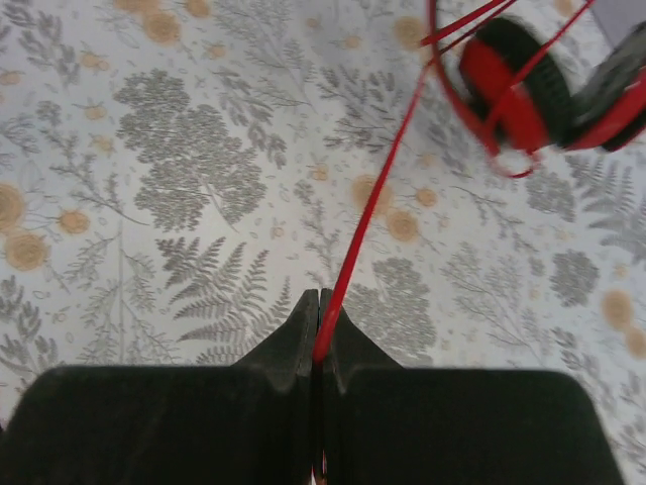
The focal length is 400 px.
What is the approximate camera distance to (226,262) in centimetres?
33.0

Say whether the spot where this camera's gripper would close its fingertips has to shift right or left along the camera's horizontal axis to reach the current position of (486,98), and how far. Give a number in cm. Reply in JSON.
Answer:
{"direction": "right", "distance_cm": 11.0}

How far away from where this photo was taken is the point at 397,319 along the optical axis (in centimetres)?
35.5

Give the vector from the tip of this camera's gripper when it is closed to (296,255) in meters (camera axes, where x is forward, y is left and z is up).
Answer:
(0.195, 0.022, 0.012)

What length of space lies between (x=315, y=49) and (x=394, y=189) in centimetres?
15.5

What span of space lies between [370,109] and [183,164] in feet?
0.598

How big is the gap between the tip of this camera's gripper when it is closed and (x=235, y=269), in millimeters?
195

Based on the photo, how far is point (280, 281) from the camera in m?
0.337

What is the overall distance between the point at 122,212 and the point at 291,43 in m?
0.219

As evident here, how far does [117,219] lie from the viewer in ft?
1.037

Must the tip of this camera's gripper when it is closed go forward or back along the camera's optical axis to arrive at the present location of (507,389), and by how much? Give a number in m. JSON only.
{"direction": "back", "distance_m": 0.117}

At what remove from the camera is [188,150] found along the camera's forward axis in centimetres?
33.7

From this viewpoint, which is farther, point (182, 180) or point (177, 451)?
point (182, 180)

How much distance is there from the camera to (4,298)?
0.952 feet

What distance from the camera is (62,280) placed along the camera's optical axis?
0.300 metres

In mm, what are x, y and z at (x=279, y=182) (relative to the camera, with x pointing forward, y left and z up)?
(351, 39, 57)

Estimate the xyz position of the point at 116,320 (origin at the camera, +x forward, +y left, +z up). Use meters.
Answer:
(0.304, 0.160, -0.057)

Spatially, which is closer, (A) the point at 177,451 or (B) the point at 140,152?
(A) the point at 177,451

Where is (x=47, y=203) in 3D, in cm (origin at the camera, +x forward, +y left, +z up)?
(30.7, 21.5, 3.4)

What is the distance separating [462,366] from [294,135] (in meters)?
0.262

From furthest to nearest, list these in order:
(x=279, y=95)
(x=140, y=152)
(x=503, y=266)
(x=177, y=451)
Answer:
(x=503, y=266)
(x=279, y=95)
(x=140, y=152)
(x=177, y=451)

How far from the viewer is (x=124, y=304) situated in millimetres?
307

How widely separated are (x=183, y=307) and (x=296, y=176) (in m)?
0.147

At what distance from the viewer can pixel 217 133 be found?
345 mm

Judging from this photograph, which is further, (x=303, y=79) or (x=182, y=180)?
(x=303, y=79)

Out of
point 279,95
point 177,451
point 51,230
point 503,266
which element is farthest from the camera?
point 503,266

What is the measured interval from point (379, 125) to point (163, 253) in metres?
0.228
